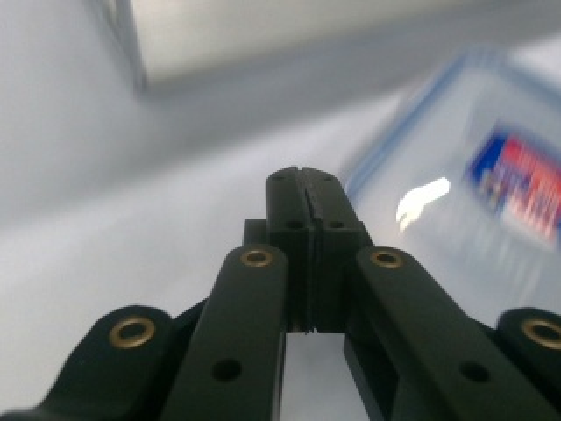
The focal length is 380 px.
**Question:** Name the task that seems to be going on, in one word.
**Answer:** Manipulation

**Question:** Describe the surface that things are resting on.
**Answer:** A plain white surface

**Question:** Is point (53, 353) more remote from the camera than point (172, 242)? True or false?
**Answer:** false

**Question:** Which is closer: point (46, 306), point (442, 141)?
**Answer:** point (46, 306)

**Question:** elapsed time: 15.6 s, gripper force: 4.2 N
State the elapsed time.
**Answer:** The elapsed time is 15.6 s.

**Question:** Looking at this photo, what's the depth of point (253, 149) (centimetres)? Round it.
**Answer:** 18

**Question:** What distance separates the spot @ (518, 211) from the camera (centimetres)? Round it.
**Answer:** 19

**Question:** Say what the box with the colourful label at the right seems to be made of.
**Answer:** It seems to be made of clear plastic.

